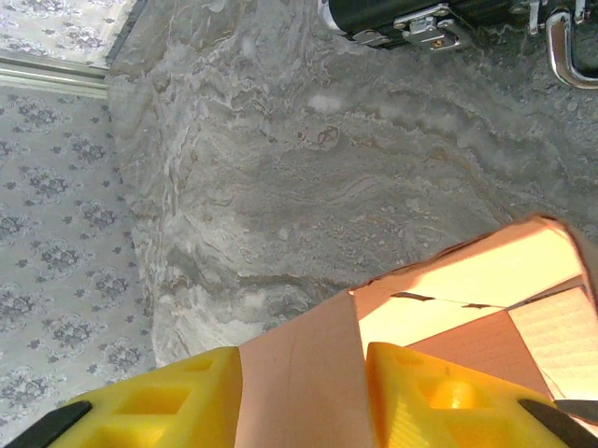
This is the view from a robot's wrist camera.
The gap between the jaw tips and the glossy chrome metal handle @ (x=559, y=23) is about 161 millimeters.
From the wrist cam's viewpoint, getting the tool on the latch @ (x=434, y=28) means going up.
The lateral correction needed for the latch @ (x=434, y=28) is to the right.
In the gripper frame, the paper box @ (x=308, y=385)'s up/down displacement from the approach line is 8 millimeters down.
